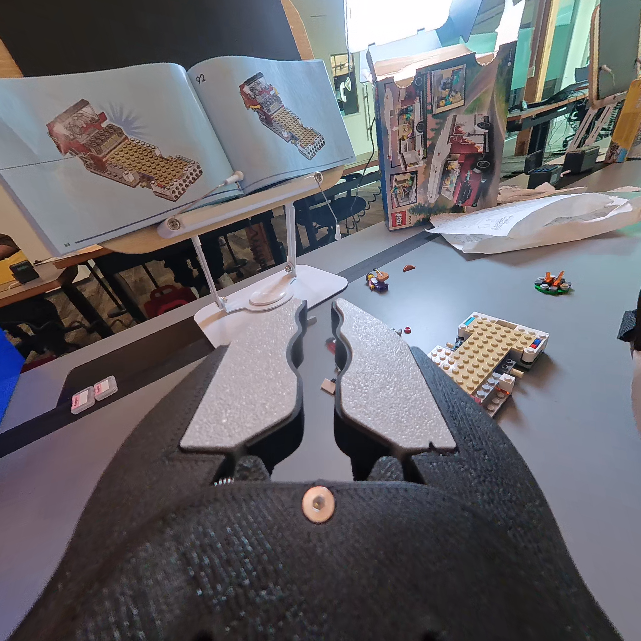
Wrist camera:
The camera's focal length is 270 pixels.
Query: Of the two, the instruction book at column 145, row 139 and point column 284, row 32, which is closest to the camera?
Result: Of the instruction book at column 145, row 139 and point column 284, row 32, the camera is closer to the instruction book at column 145, row 139.
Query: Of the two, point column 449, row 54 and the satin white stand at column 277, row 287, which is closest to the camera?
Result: Of point column 449, row 54 and the satin white stand at column 277, row 287, the camera is closer to the satin white stand at column 277, row 287.
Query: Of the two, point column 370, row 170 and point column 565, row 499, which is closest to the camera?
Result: Of point column 370, row 170 and point column 565, row 499, the camera is closer to point column 565, row 499.
